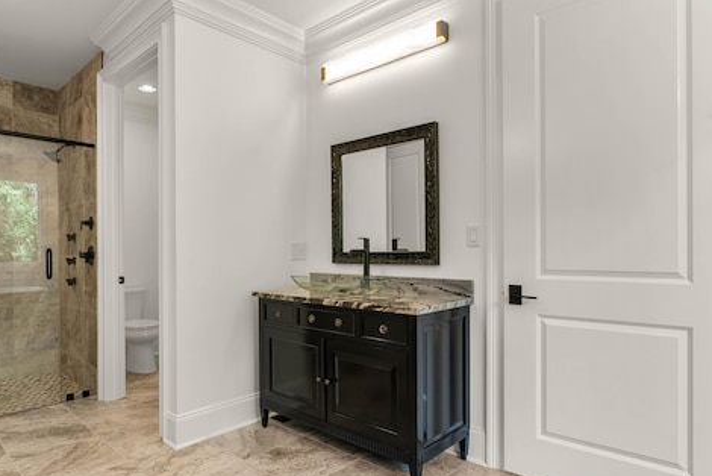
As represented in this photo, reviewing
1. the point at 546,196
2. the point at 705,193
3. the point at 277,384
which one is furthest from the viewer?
the point at 277,384

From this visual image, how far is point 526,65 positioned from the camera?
2303 mm

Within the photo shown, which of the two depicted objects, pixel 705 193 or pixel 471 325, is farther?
pixel 471 325

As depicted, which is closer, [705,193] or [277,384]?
[705,193]

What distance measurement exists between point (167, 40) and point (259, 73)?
596 mm

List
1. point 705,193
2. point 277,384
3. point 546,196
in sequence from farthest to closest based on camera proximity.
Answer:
point 277,384 → point 546,196 → point 705,193

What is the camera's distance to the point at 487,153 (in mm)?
2414

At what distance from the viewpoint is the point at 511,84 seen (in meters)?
2.35

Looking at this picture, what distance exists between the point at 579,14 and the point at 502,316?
1.39 m

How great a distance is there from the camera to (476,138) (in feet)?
8.10

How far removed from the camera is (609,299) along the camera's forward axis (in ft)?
6.69

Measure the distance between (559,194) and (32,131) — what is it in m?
4.19

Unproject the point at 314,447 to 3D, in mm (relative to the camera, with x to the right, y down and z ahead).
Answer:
(-233, 1163, 2546)

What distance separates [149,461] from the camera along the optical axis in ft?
7.68

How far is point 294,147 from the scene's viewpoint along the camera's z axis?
10.7 feet

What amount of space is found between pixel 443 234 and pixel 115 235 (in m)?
2.40

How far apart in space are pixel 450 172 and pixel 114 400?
2852mm

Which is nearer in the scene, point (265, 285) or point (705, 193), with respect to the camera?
point (705, 193)

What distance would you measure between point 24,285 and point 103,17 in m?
1.91

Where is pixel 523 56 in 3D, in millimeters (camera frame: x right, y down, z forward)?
(781, -846, 2312)

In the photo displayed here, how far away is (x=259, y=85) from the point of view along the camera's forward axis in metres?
3.07

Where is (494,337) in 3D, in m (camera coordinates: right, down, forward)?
(0.68, 0.50, 2.36)

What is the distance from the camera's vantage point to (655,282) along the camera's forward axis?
6.38ft
